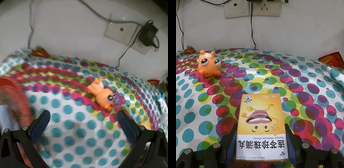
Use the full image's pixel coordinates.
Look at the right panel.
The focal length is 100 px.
### Between the yellow medicine box located at (261, 126) and the dotted cloth located at (179, 116), which is further from where the shot was taken?
dotted cloth

### Point (234, 70) further away than point (238, 96)? True or false?
true

### How much greater is the camera distance to point (240, 38) than to point (262, 68) (centimeters)? Digits only.
7.1

### For this image, determine the depth of point (284, 133). Answer in centimeters. Digits only.
9.1

### Depth reading at point (314, 68) (centimeters)? Digits only.
24.3

### Judge whether point (225, 64) lies more than 60 centimetres away from the camera. True or false?
false

